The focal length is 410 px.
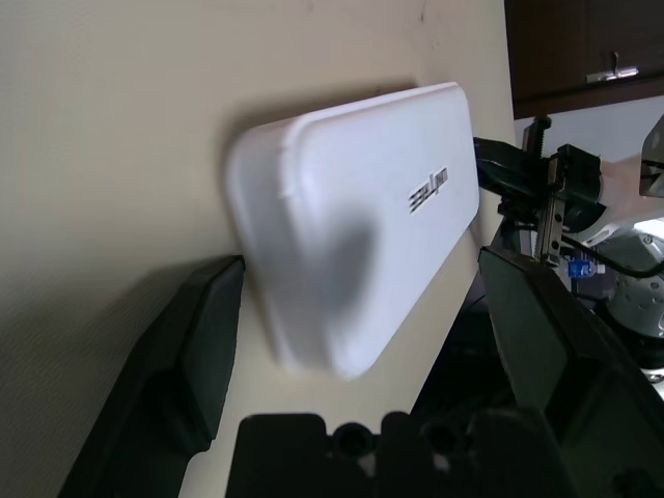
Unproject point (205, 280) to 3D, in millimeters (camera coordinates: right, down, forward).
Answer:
(-32, 7, 103)

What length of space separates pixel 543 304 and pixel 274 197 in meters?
0.076

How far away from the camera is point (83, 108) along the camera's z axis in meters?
0.091

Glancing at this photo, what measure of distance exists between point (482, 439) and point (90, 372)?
0.085 metres

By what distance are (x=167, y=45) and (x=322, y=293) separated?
83mm

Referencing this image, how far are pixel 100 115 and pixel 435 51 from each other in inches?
11.33

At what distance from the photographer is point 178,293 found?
9.8cm

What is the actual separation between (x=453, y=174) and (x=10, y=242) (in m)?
0.210

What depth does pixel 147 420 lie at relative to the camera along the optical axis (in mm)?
72

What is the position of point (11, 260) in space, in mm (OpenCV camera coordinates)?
(-63, 2, 80)

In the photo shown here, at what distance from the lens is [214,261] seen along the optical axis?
123 millimetres

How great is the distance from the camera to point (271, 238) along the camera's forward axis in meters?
0.128

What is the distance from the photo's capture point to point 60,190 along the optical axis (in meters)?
0.087

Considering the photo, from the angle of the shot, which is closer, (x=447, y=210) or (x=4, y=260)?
(x=4, y=260)

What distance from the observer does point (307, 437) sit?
61 millimetres

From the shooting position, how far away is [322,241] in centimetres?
12.7

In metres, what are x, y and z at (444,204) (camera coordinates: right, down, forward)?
(0.060, -0.025, 0.221)

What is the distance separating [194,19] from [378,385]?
178 mm

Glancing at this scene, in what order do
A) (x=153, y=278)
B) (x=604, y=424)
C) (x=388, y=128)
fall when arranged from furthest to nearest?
(x=388, y=128)
(x=153, y=278)
(x=604, y=424)

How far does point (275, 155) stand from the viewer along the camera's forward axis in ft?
0.390

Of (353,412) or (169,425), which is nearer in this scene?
(169,425)

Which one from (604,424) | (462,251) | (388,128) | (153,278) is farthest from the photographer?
(462,251)

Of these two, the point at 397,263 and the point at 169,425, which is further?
the point at 397,263
